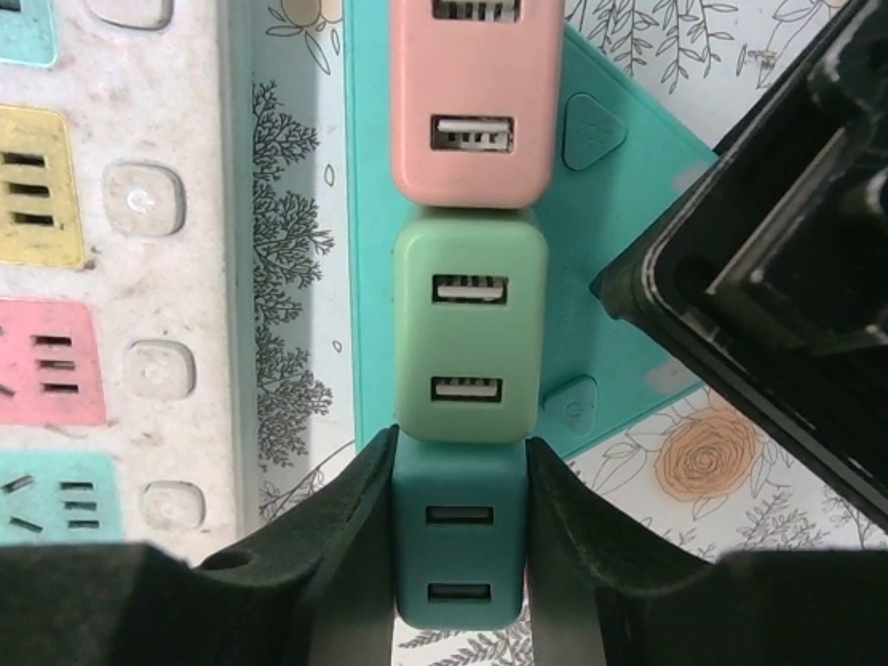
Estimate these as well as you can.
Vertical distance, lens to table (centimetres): 18.0
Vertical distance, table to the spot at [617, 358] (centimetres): 4.6
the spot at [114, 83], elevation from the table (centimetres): 3.0
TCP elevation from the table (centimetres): 5.5
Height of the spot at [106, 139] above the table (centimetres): 3.0
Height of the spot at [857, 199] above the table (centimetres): 13.3
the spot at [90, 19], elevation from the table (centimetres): 3.0
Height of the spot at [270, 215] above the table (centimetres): 0.0
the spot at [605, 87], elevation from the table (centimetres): 4.2
